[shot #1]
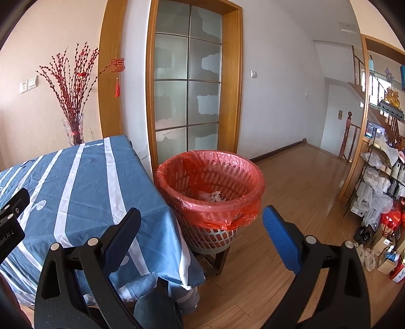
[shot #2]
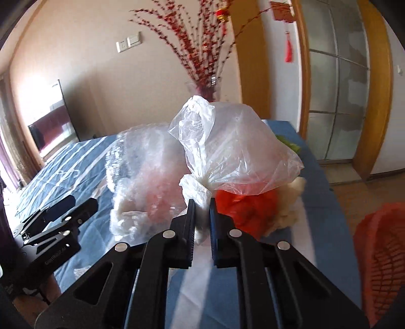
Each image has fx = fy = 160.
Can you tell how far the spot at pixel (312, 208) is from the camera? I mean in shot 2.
Close to 0.19 m.
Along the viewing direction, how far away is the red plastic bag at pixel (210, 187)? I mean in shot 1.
I'd estimate 0.57 m.
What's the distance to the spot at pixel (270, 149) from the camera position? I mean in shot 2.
0.11 m, roughly.
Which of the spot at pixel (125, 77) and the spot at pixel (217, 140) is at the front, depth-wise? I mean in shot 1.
I'd say the spot at pixel (125, 77).
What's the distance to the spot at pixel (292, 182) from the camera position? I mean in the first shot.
I'd say 1.75 m.
